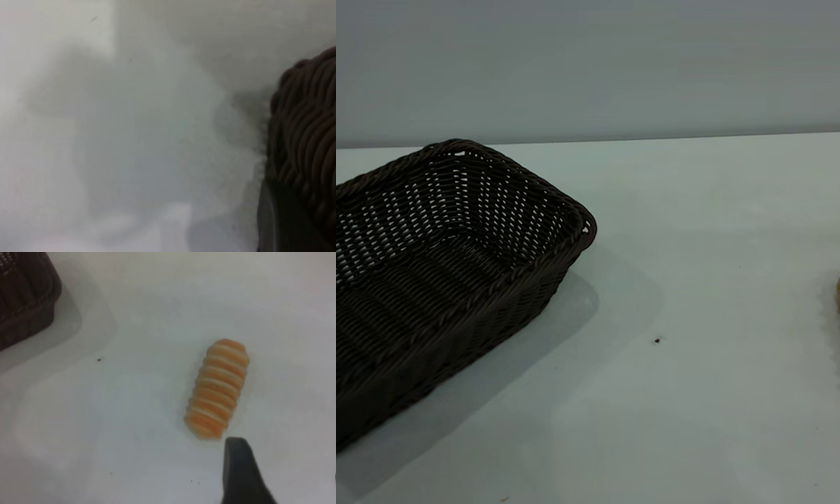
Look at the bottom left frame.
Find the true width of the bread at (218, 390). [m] Roughly 0.062m.
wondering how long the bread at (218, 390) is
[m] Roughly 0.146m.
